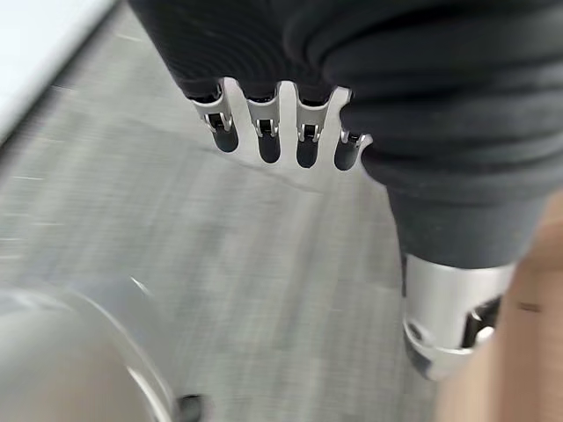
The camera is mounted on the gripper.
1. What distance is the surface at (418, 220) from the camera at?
0.069 m
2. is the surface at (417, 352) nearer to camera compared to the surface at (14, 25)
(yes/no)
yes
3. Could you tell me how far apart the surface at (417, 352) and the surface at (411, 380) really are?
0.773 m
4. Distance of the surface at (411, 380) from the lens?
0.722 m
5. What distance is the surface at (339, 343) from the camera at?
0.680 m
